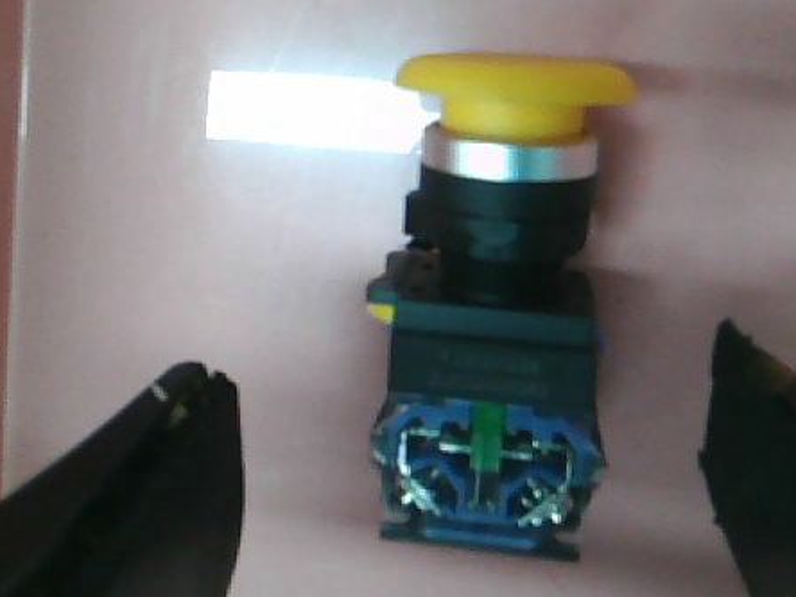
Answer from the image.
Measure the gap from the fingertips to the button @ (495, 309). 22 millimeters.
